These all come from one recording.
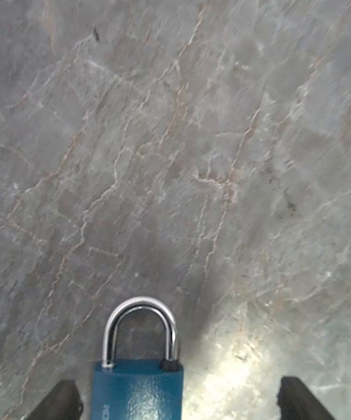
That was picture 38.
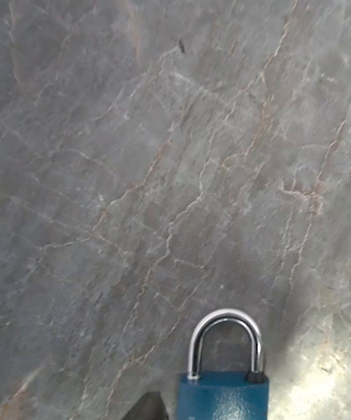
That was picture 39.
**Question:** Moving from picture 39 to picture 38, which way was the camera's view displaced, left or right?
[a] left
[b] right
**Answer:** [b]

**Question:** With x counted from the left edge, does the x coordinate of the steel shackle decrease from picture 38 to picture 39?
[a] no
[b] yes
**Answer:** [a]

